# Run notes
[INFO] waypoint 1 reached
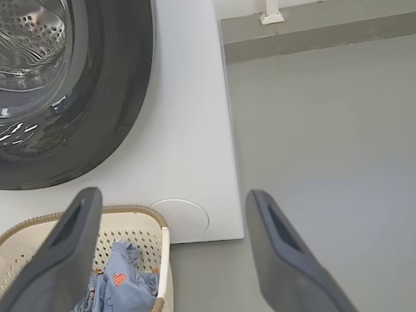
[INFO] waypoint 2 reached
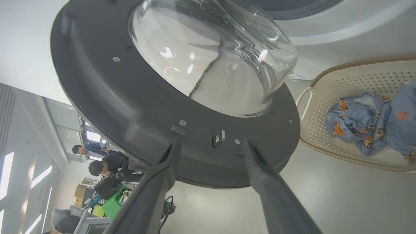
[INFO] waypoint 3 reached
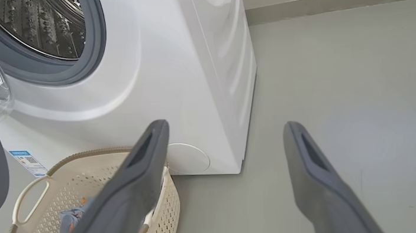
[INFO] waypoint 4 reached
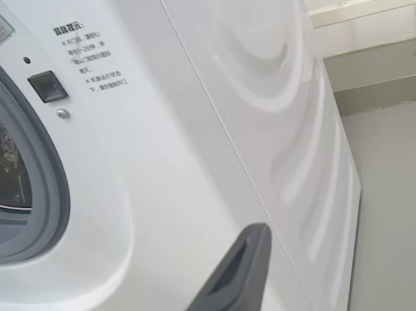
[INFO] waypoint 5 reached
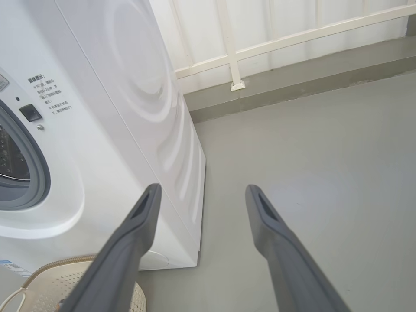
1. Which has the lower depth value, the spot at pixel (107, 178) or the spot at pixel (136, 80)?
the spot at pixel (107, 178)
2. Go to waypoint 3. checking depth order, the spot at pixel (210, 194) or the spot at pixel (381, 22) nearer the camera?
the spot at pixel (210, 194)
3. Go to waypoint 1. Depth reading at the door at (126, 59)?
approximately 0.369 m
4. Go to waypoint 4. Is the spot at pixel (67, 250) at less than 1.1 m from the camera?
yep
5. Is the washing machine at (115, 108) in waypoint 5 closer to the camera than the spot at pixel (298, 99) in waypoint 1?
yep
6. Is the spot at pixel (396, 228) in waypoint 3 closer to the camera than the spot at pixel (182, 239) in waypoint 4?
nope
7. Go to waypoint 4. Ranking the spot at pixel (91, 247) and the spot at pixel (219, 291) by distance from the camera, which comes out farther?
the spot at pixel (91, 247)
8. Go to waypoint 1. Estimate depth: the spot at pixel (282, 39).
approximately 1.163 m
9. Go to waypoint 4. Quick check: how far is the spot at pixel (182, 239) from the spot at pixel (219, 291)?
approximately 0.308 m
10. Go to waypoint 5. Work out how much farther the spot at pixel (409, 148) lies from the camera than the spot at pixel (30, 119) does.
approximately 0.324 m
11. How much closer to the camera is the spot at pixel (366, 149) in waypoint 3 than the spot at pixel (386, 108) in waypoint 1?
0.288 m
